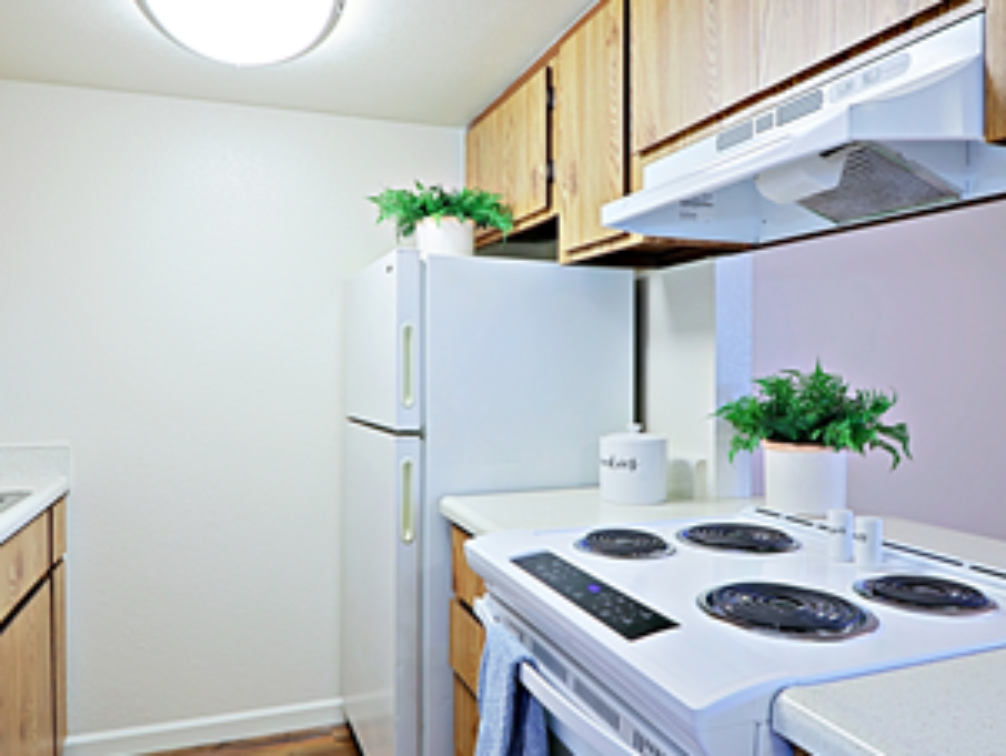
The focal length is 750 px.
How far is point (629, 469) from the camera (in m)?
1.922
